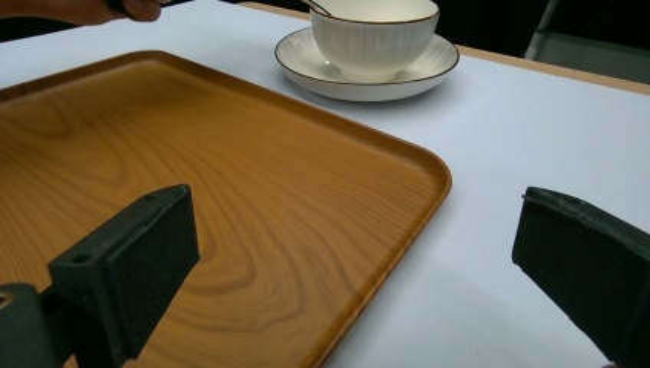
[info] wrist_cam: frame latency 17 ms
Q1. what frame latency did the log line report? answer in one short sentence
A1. the log reported a frame latency of 17 ms.

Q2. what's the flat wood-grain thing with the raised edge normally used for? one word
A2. serving

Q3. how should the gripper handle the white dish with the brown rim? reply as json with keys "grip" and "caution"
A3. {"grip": "gentle, steady hold", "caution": "it could chip or break, so keep it level and don't squeeze hard"}

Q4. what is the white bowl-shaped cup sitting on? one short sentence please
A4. it's sitting on a white saucer.

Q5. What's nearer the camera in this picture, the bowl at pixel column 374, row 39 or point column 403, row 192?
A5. point column 403, row 192

